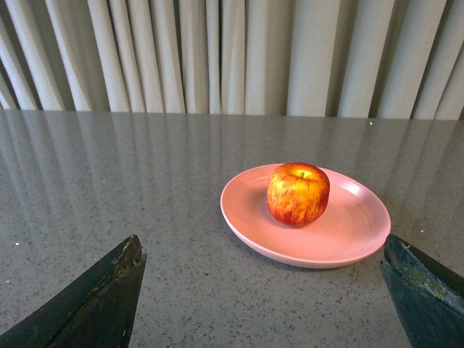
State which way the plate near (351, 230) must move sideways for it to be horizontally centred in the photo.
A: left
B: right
A

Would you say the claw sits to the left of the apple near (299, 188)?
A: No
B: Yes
B

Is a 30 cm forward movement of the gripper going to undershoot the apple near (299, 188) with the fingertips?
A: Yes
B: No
B

